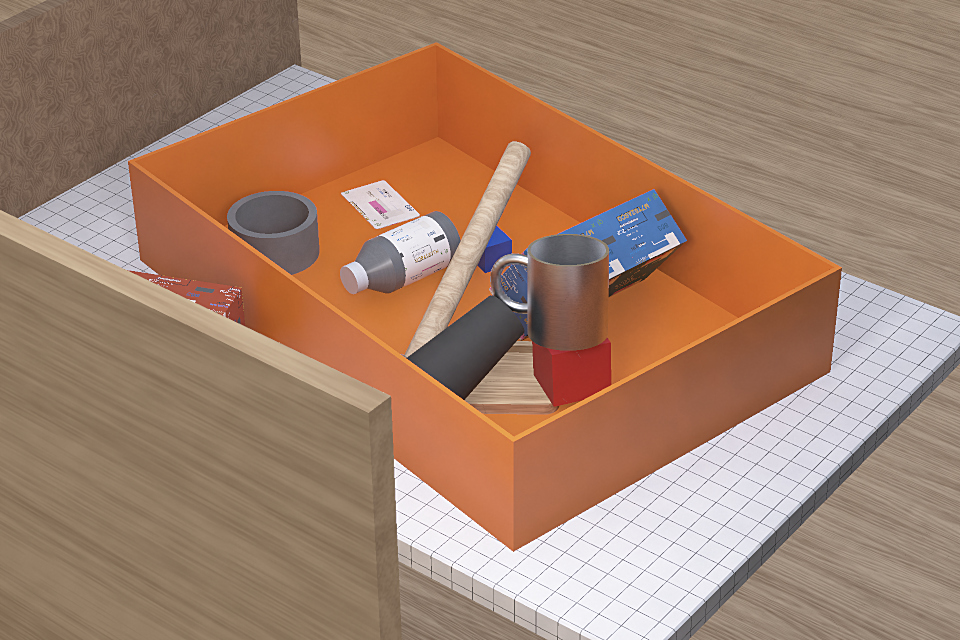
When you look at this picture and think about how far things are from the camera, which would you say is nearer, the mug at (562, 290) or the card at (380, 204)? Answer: mug
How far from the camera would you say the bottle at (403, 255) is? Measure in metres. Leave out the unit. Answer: 2.02
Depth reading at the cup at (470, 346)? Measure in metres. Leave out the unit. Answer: 1.82
